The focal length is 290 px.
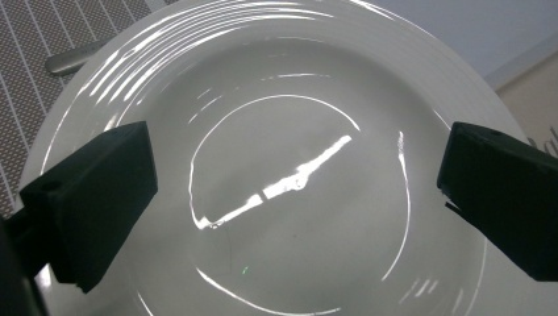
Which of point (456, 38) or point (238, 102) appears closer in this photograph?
point (238, 102)

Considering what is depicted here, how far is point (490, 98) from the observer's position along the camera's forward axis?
146 millimetres

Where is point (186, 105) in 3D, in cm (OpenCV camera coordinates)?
(-4.5, -2.6, 14.1)

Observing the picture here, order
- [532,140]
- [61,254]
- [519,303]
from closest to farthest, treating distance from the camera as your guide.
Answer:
1. [61,254]
2. [519,303]
3. [532,140]

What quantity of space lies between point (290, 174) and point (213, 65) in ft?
0.220

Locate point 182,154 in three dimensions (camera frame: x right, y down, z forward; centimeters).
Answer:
(-4.7, -0.1, 14.0)

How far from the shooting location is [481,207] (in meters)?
0.073

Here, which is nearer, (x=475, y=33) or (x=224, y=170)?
(x=224, y=170)

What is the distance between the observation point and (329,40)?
0.155m

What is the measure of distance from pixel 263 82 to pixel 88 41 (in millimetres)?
105

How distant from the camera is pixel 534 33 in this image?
0.224 metres

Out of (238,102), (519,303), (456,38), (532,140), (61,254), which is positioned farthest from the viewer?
(456,38)

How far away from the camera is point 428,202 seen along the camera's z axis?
143 mm

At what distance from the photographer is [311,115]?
6.32 inches

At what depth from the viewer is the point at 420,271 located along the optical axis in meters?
0.130

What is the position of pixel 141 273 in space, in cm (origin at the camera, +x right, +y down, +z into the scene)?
(-5.3, 4.5, 11.0)

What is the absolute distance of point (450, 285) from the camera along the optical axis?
12.0 centimetres

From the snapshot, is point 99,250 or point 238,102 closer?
point 99,250

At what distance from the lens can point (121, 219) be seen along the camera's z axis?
0.069 m

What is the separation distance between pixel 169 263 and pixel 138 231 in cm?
1.9

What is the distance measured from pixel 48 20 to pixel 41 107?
0.061 meters

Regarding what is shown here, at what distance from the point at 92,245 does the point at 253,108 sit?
10.9 cm

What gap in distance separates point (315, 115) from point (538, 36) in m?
0.207
